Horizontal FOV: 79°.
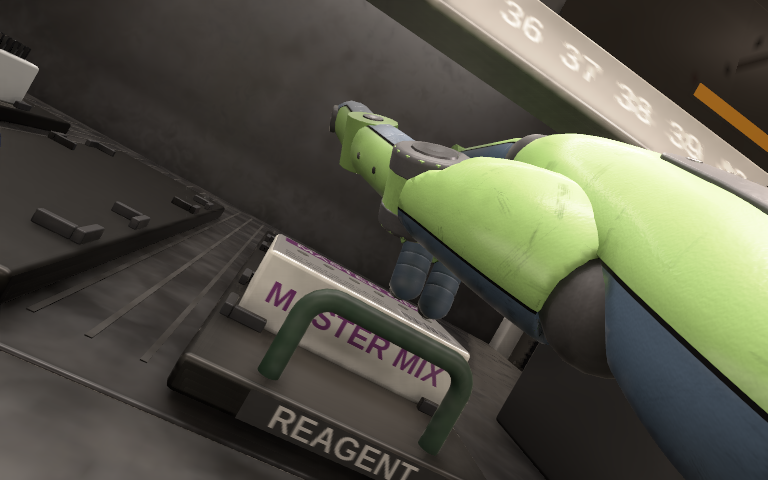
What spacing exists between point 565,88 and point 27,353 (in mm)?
197

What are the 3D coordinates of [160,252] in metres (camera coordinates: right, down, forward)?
(-0.163, 0.009, 0.343)

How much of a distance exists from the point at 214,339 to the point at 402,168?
129mm

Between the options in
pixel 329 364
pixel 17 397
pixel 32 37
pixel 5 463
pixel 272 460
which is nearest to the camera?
pixel 5 463

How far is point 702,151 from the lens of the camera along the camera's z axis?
0.174m

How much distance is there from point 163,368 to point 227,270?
213 millimetres

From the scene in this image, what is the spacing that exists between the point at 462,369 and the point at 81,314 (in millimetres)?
164

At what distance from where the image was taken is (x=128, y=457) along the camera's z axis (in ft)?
0.444

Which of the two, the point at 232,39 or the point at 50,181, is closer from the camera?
the point at 50,181

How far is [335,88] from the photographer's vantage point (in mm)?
892

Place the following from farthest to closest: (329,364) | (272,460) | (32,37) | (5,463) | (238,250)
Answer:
(32,37) → (238,250) → (329,364) → (272,460) → (5,463)

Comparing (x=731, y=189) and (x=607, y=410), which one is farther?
(x=607, y=410)

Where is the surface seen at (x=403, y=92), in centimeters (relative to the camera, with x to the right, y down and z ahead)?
(3.8, -28.7, 91.6)

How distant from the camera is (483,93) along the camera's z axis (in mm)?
945

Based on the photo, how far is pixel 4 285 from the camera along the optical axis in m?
0.162

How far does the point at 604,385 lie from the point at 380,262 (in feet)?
2.127

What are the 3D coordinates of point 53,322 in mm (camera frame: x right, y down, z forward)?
(-127, 32, 180)

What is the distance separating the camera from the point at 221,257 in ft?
1.416

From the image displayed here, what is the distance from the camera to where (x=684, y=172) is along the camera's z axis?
3.16 inches

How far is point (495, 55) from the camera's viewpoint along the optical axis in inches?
5.95

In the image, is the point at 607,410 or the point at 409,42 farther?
the point at 409,42

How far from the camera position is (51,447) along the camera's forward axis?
12.4 cm

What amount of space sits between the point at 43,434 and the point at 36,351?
0.043 m
